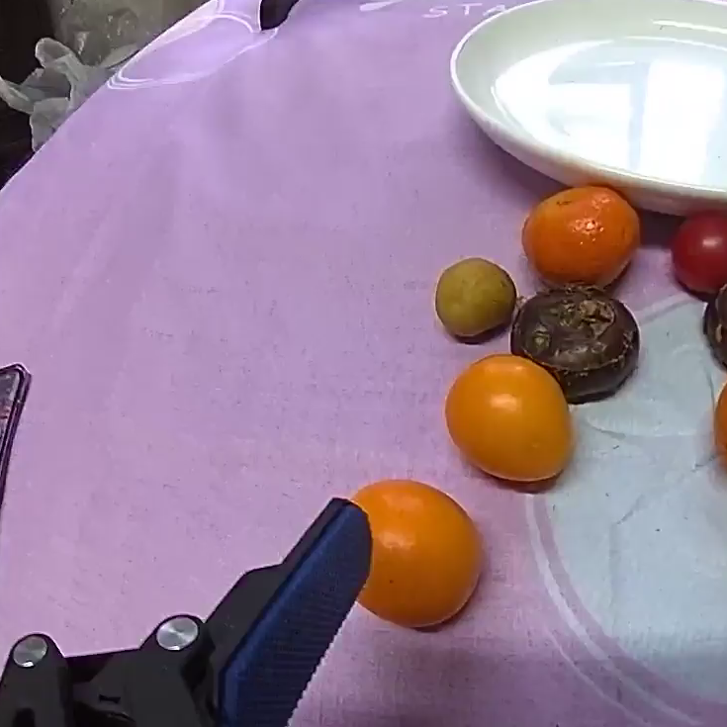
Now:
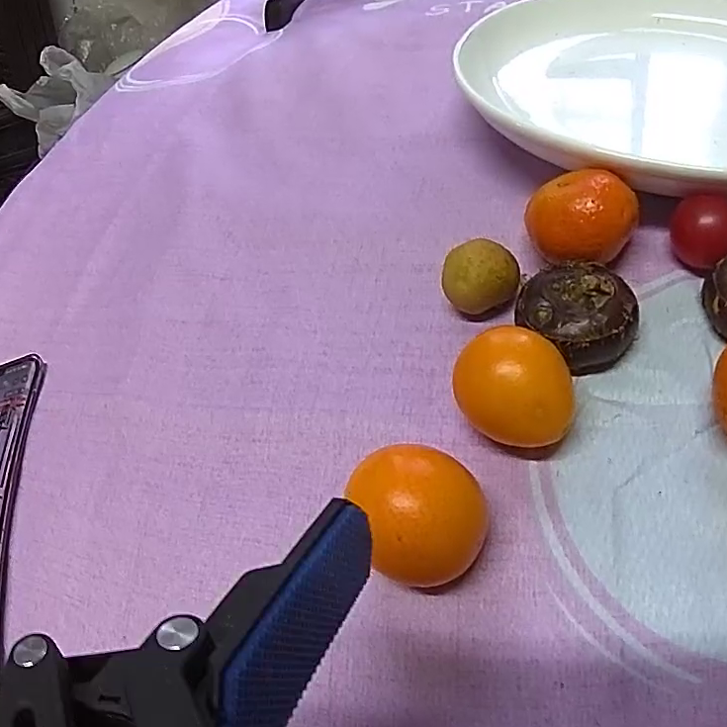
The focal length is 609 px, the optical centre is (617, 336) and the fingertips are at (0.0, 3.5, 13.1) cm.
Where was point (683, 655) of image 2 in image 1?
[682, 697]
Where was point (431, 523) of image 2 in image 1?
[423, 562]
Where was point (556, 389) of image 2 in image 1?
[552, 422]
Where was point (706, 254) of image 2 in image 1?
[709, 278]
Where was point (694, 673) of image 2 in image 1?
[693, 715]
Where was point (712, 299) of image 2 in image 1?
[715, 326]
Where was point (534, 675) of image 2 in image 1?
[530, 714]
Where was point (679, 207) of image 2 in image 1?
[681, 227]
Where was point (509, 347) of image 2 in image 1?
[505, 378]
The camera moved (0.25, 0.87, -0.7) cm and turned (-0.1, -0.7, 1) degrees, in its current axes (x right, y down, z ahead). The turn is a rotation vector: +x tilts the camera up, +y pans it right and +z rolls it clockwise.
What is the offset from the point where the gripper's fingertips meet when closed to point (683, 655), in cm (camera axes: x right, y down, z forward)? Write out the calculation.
In image 1: (682, 697)
Lens distortion: too large to triangulate
Depth ≈ 14.6 cm
Right of the camera ≈ 1.8 cm
Down from the camera ≈ 8.5 cm
Offset = (right, down, depth) − fingertips = (1.8, 8.5, 14.6) − (0.0, 3.5, 13.1) = (1.8, 5.0, 1.5) cm
Between the fingers? no
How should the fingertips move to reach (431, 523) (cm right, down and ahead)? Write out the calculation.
In image 1: (423, 562)
Lens distortion: too large to triangulate
Depth ≈ 13.9 cm
Right of the camera ≈ -4.6 cm
Down from the camera ≈ 4.6 cm
Offset = (right, down, depth) − fingertips = (-4.6, 4.6, 13.9) − (0.0, 3.5, 13.1) = (-4.6, 1.1, 0.8) cm
Between the fingers? maybe
